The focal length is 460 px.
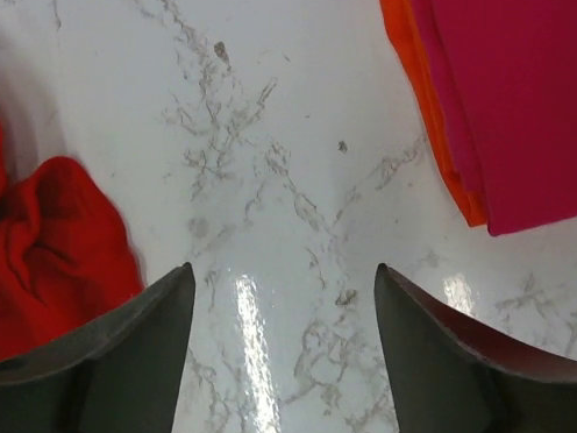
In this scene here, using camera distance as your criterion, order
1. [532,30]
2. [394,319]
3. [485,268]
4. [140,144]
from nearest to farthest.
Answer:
[394,319] → [532,30] → [485,268] → [140,144]

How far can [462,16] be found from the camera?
7.58 inches

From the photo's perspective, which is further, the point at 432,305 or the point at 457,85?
the point at 457,85

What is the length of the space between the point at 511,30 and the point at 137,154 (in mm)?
213

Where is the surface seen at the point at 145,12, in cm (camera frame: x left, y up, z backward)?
(9.1, 13.0, -28.7)

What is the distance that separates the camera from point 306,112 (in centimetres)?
25.9

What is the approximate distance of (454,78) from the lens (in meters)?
0.19

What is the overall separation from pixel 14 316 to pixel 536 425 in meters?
0.29

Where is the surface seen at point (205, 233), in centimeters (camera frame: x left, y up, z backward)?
(4.9, -1.0, -27.0)

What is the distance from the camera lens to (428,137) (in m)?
0.24

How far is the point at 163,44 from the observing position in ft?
0.93

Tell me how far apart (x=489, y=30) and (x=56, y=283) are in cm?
26.1

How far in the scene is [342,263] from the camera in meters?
0.25

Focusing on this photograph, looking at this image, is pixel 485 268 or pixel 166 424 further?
pixel 485 268

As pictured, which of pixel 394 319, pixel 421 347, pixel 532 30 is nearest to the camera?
pixel 421 347

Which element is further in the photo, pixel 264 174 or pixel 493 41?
pixel 264 174

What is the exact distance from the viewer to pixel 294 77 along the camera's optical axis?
26.2 cm

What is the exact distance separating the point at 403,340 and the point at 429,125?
144mm

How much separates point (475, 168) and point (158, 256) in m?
0.18

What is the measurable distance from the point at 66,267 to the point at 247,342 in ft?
0.39

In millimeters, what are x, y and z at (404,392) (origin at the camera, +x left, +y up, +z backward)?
(-30, -45, -116)

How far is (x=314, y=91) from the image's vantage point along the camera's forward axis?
259mm

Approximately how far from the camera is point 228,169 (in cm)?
26.8
